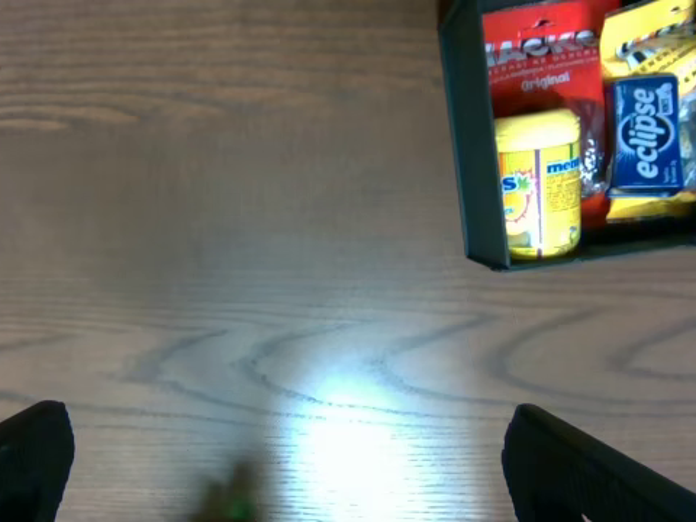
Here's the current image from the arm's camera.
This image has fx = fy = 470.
**How much do the fingers need to go left or right to get in line with the box at x=619, y=239, in millimetres? Format: JSON Use signs: + is right.**
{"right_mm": 232}

**Give me the range from the camera to the box at x=619, y=239. (Unit: millimetres) Format: JSON**
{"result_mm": 321}

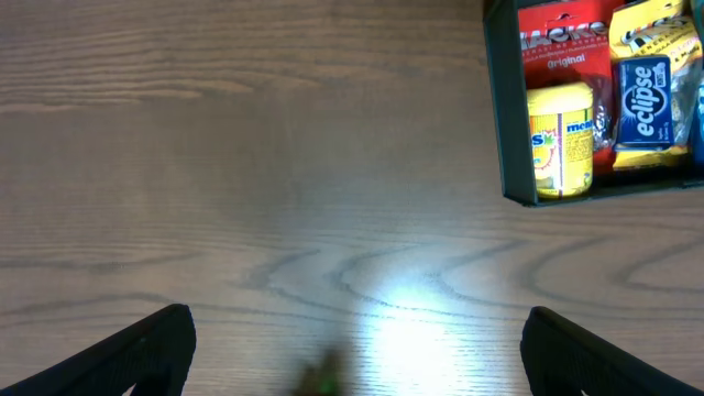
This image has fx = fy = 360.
**How much do the fingers need to go left or right to get in line with the yellow crinkled foil snack packet at x=651, y=31, in millimetres? Format: JSON Count right as positive.**
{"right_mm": 255}

**Give me the range from the camera to the yellow crinkled foil snack packet at x=651, y=31. (Unit: millimetres) Format: JSON**
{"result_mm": 304}

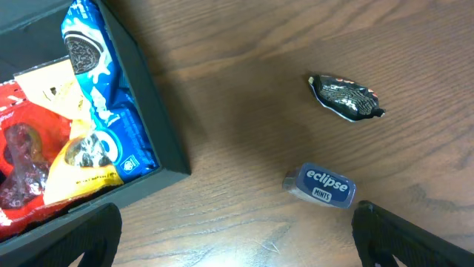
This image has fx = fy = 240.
**How much do the fingers need to go left or right to get in line with the yellow crinkled foil snack packet at x=83, y=173, in millimetres? Format: JSON Positive means right.**
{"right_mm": -135}

**Give me the range from the camera to the yellow crinkled foil snack packet at x=83, y=173. (Unit: millimetres) Format: JSON**
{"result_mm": 212}

